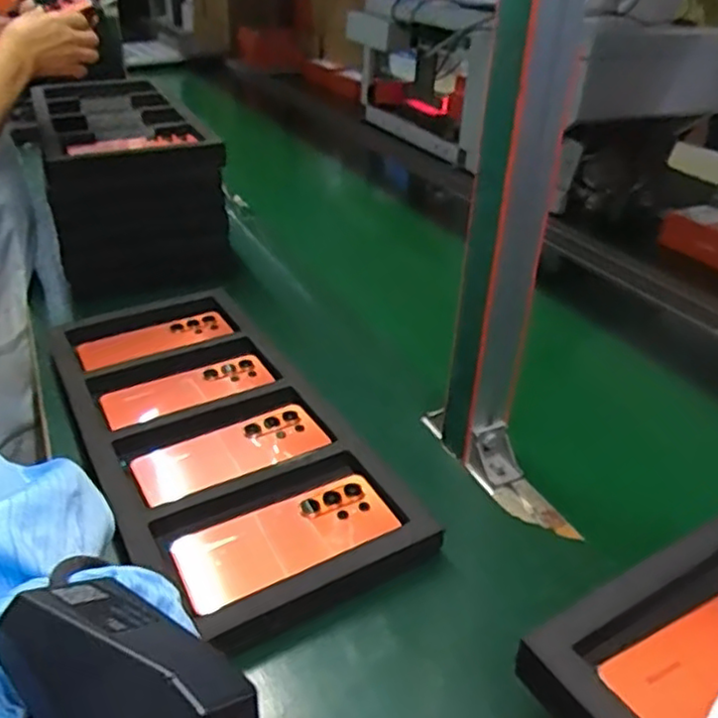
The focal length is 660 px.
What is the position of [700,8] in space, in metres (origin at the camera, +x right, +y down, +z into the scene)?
(1.074, -1.102, 2.077)

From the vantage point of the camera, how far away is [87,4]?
0.864 metres

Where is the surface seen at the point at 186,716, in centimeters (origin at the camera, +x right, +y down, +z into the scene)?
(-3.4, 7.1, 13.1)

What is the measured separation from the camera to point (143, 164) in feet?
2.681

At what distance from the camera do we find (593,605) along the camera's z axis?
14.86 inches

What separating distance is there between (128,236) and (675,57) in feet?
3.202

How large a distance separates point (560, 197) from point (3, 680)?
1.187 metres

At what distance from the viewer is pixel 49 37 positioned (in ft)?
2.563

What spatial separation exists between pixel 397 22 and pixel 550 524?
4.426 feet

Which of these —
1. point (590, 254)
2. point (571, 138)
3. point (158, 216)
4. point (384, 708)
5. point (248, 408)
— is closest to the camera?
point (384, 708)

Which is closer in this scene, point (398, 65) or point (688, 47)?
point (688, 47)

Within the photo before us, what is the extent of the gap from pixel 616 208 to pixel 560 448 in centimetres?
54.6

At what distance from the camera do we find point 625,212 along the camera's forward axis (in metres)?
1.289

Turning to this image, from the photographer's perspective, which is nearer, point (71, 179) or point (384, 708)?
point (384, 708)

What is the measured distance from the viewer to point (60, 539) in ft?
0.726

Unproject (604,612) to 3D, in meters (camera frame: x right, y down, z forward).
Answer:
(0.139, 0.144, 0.375)

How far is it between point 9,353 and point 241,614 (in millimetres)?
569

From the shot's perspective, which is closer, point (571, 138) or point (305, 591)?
point (305, 591)

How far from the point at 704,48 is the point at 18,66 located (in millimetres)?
1091

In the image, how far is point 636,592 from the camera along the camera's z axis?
381 mm

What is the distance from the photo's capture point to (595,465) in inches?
58.25

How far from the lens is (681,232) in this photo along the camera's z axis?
1.100m

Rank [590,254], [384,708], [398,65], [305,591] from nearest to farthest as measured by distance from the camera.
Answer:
[384,708] → [305,591] → [590,254] → [398,65]
